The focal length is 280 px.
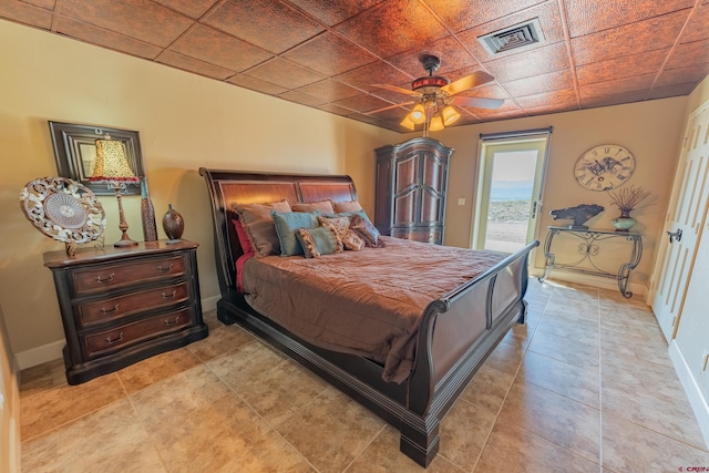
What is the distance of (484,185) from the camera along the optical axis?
4887mm

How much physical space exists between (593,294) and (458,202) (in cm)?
232

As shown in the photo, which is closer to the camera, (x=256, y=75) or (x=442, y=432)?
(x=442, y=432)

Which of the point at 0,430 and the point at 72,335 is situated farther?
the point at 72,335

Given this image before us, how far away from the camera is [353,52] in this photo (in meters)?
2.27

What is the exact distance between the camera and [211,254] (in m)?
3.07

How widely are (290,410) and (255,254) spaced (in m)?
1.33

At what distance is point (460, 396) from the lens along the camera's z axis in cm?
182

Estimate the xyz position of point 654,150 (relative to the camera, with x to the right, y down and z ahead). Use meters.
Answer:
(3.69, -1.07, 3.43)

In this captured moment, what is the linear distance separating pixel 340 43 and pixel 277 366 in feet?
8.30

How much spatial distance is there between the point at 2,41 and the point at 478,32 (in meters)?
3.21

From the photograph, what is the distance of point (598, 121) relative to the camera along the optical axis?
3715mm

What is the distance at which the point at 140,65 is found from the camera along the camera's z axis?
2.40 meters

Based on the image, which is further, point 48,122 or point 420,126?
point 420,126

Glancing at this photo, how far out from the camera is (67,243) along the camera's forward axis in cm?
192

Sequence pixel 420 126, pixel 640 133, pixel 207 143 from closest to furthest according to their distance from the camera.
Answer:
pixel 207 143 → pixel 640 133 → pixel 420 126

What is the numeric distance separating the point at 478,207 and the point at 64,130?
5.21 metres

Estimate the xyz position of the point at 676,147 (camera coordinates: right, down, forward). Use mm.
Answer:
(3824, -1053, 3311)

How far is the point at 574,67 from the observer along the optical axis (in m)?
2.50

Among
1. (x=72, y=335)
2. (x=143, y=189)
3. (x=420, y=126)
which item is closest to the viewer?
(x=72, y=335)

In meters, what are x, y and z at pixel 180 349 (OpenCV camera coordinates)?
(-1.47, 0.95, 2.35)

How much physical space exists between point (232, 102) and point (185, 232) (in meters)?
1.47

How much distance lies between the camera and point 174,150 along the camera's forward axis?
8.80ft
